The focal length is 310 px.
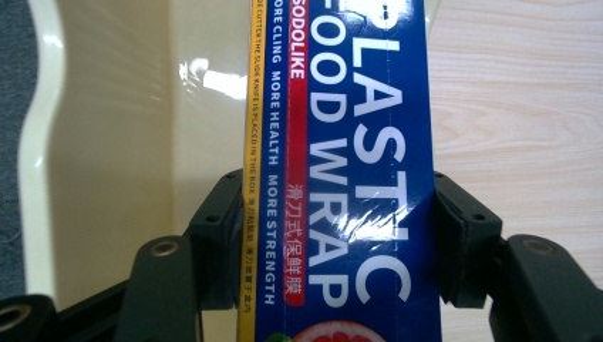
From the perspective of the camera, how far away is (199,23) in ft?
0.860

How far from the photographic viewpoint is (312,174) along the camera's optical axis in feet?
0.280

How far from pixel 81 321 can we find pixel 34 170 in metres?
0.084

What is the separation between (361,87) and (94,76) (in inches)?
5.26

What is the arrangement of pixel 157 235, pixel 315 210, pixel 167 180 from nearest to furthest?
pixel 315 210
pixel 157 235
pixel 167 180

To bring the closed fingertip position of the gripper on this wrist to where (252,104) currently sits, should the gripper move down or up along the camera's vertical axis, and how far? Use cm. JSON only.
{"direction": "up", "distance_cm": 2.6}

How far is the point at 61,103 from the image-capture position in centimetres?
12.5

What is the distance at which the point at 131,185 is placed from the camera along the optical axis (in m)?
0.191

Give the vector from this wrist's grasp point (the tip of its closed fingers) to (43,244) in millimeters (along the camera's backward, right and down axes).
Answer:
(-4, -109, 21)

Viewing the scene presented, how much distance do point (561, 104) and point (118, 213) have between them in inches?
16.36

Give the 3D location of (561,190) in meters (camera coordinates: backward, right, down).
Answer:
(-0.336, 0.284, 0.021)

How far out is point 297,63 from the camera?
0.091m

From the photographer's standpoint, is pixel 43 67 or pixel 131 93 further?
pixel 131 93

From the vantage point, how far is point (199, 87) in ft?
0.878

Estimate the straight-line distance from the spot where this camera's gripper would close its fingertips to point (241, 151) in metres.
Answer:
0.180

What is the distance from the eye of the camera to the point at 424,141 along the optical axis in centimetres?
9.0

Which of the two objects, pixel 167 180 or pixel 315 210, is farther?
pixel 167 180

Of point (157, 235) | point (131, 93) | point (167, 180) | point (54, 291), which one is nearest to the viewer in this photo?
point (54, 291)

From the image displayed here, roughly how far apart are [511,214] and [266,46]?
0.346m

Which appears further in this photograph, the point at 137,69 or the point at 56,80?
the point at 137,69

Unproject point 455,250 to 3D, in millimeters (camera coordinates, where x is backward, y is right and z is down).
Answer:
(-76, 38, 19)

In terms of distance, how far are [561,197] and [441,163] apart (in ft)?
0.500

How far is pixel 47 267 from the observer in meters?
0.119

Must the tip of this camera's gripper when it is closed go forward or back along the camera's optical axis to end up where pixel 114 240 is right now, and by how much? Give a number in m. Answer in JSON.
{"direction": "forward", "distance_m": 0.055}

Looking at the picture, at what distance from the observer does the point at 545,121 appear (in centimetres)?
32.2

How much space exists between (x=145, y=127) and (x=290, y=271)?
0.596 feet

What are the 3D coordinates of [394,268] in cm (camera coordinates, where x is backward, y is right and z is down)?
(-8.3, 2.5, 2.6)
